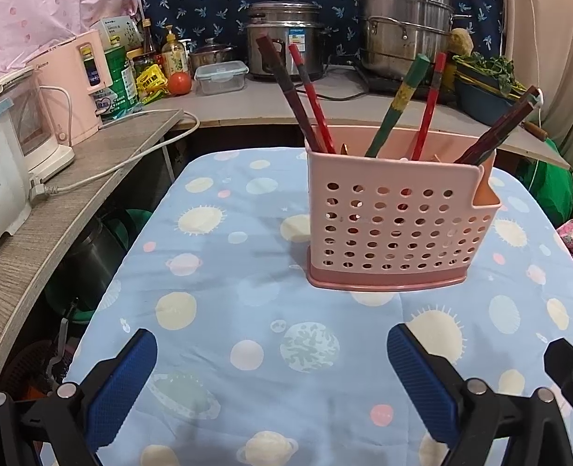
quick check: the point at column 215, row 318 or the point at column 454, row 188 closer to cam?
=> point at column 454, row 188
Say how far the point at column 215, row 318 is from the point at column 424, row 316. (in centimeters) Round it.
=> 20
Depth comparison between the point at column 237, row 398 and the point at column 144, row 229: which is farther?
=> point at column 144, row 229
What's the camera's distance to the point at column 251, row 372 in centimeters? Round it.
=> 22
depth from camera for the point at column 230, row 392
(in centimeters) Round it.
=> 21
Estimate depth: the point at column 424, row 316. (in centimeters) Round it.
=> 25
